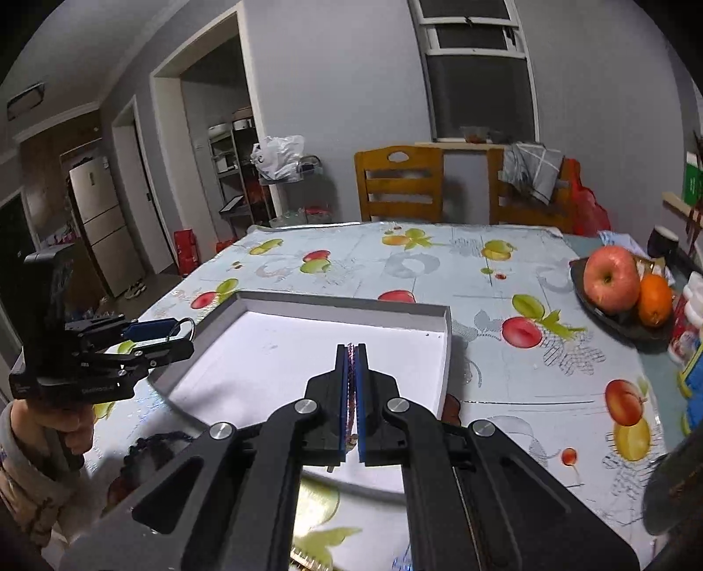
far object point (385, 178) vs point (157, 356) = point (385, 178)
far object point (124, 381) vs point (206, 358) = point (206, 358)
far object point (549, 429) vs point (152, 225) = point (152, 225)
camera range to point (445, 419) = 20.0 cm
point (385, 178)–point (549, 429) distance = 117.7 cm
line length point (152, 225) to point (157, 356) = 350.7 cm
